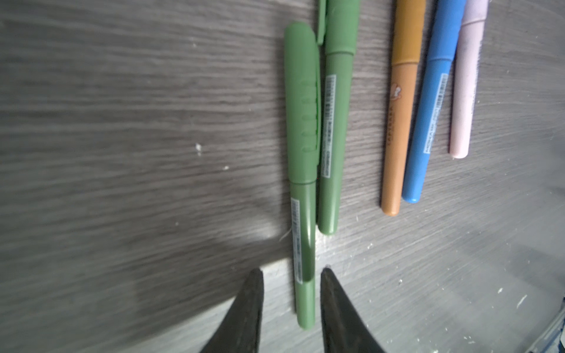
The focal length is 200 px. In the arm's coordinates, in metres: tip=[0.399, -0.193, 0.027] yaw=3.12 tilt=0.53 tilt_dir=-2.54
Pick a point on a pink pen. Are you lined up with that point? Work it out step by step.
Pink pen: pixel (469, 42)
Going straight down, the gripper lands at: (282, 272)
Error right in the picture ≈ 0.125 m
Error up in the picture ≈ 0.119 m
Picture right, in the arm's axes = (cos(yaw), sin(yaw)) = (cos(3.12), sin(3.12)) = (-1.000, 0.022)
Picture up, in the arm's axes = (-sin(yaw), cos(yaw)) = (-0.022, -1.000)
Move = error right · picture right + error up · picture up = 0.125 · (-1.000, 0.022) + 0.119 · (-0.022, -1.000) = (-0.128, -0.116) m
Goal = tip + move = (0.399, -0.193) + (-0.128, -0.116) = (0.271, -0.309) m
Length of the move = √((-0.128)² + (-0.116)²) = 0.173 m
Lined up (within 0.02 m)? 0.173 ≥ 0.02, so no
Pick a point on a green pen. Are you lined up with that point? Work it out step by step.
Green pen: pixel (301, 48)
Going straight down, the gripper lands at: (282, 272)
Error right in the picture ≈ 0.002 m
Error up in the picture ≈ 0.095 m
Picture right, in the arm's axes = (cos(yaw), sin(yaw)) = (cos(3.12), sin(3.12)) = (-1.000, 0.022)
Picture up, in the arm's axes = (-sin(yaw), cos(yaw)) = (-0.022, -1.000)
Move = error right · picture right + error up · picture up = 0.002 · (-1.000, 0.022) + 0.095 · (-0.022, -1.000) = (-0.004, -0.095) m
Goal = tip + move = (0.399, -0.193) + (-0.004, -0.095) = (0.395, -0.288) m
Length of the move = √((-0.004)² + (-0.095)²) = 0.095 m
Lined up (within 0.02 m)? 0.095 ≥ 0.02, so no
